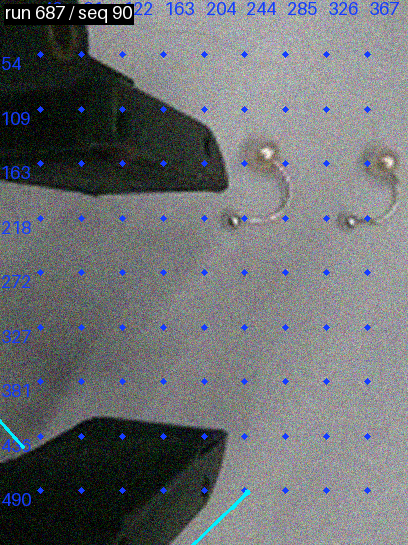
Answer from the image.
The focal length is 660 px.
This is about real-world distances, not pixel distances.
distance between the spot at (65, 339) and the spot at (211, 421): 0.031 m.
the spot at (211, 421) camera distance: 0.123 m.
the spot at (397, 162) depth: 0.122 m.
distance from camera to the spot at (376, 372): 0.128 m.
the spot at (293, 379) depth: 0.125 m.
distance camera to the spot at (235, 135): 0.121 m.
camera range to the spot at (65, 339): 0.118 m.
